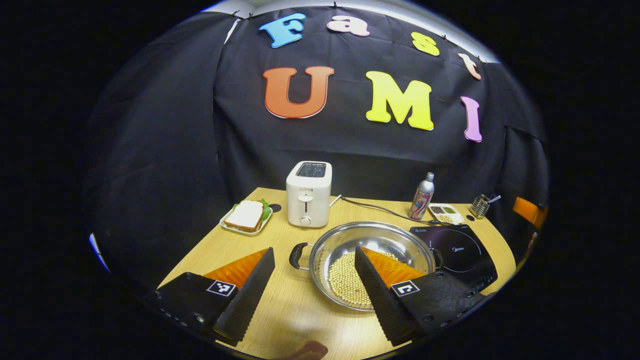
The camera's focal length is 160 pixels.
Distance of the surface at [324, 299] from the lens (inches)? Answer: I'd estimate 8.9in.
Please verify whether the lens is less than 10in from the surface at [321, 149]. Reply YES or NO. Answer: NO
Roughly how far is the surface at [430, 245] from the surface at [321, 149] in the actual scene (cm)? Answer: Approximately 57.0cm.
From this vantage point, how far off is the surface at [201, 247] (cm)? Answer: Around 30.1cm.
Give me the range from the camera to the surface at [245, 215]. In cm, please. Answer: Maybe 41.0cm.
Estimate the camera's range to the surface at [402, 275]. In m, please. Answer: I'd say 0.083m.
